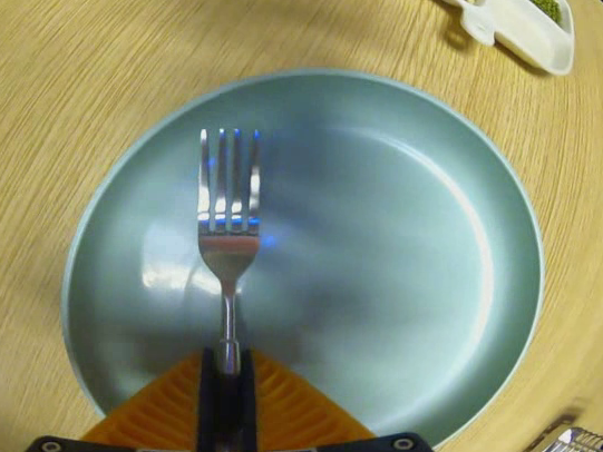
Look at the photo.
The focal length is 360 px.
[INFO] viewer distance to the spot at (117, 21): 15cm
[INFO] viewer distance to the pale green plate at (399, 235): 16cm
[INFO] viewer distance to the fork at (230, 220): 14cm
